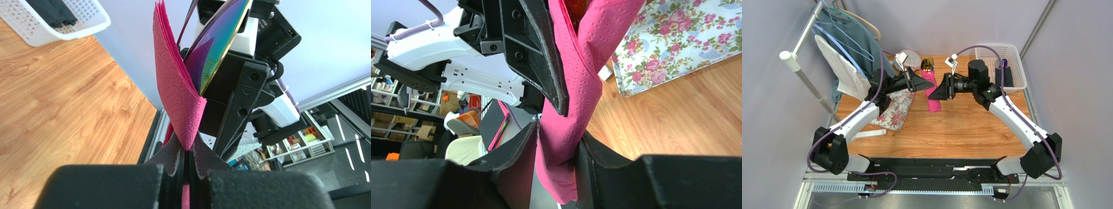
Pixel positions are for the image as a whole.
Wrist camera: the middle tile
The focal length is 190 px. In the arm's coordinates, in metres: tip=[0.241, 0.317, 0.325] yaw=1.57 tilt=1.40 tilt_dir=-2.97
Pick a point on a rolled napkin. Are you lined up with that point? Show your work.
Rolled napkin: at (575, 100)
Spot straight below the gripper: (553, 125)
Error right in the picture ≈ 0.051 m
Error up in the picture ≈ -0.008 m (measured in the arm's xy plane; from this camera angle, the point appears above the landing spot)
Picture right, in the arm's axes = (cos(yaw), sin(yaw)) = (cos(1.57), sin(1.57)) = (0.001, 1.000)
Picture up, in the arm's axes = (-sin(yaw), cos(yaw)) = (-1.000, 0.001)
Move = error right × picture right + error up × picture up = 0.051 × (0.001, 1.000) + (-0.008) × (-1.000, 0.001) = (0.008, 0.051) m
Goal = tip + move = (0.241, 0.317) + (0.008, 0.051) = (0.249, 0.368) m
Length of the move = √(0.008² + 0.051²) = 0.052 m
Lined up (within 0.02 m)? 0.052 ≥ 0.02, so no
